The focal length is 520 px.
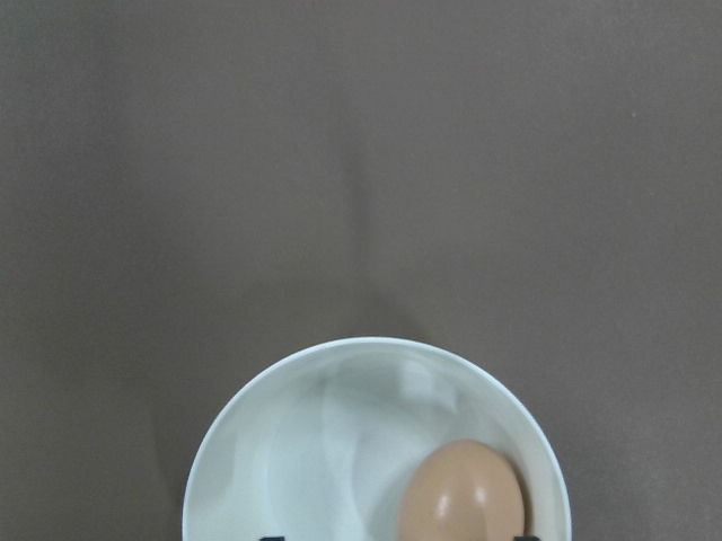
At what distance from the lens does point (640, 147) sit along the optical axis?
206 mm

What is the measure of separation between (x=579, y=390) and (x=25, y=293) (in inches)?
8.88

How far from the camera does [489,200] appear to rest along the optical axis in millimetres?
208

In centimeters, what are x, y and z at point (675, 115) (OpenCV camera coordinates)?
(12.3, -6.2, 20.6)

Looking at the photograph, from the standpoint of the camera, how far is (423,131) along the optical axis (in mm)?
209

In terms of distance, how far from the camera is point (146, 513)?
211mm

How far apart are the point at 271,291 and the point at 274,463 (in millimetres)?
67

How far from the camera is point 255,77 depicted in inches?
8.30

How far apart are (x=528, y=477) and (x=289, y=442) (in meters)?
0.09

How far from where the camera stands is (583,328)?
0.677 ft

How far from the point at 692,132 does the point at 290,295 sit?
0.17m

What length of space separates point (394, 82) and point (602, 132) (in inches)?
3.33

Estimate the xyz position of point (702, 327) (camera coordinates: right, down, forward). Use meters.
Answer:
(0.133, 0.021, 0.205)

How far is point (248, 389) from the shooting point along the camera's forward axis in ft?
0.55

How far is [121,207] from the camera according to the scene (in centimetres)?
21.2

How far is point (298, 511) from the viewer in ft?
0.67

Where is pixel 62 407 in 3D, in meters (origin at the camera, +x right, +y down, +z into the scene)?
(-0.121, 0.054, 0.212)

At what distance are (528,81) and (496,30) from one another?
2.4 centimetres
